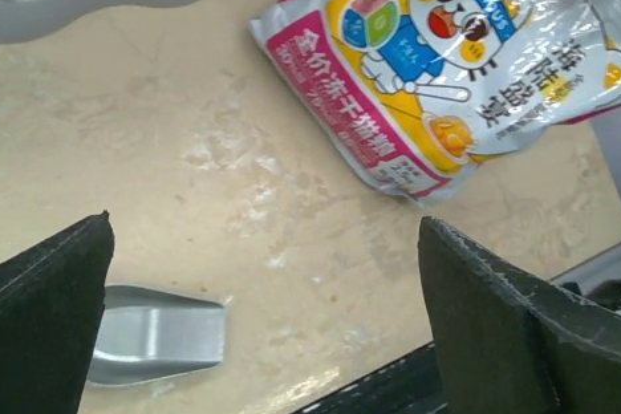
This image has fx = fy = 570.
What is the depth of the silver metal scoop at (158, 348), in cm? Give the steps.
Physical size ≈ 7.5 cm
Edge pixels: (152, 380), (171, 293)
Apparent size = √((171 - 152)² + (380 - 293)²) = 89 px
Depth = focal length · physical size / apparent size = 570 · 7.5 / 89 = 48.0 cm
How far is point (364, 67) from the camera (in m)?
0.54
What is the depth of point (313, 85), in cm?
58.1
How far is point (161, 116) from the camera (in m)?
0.57
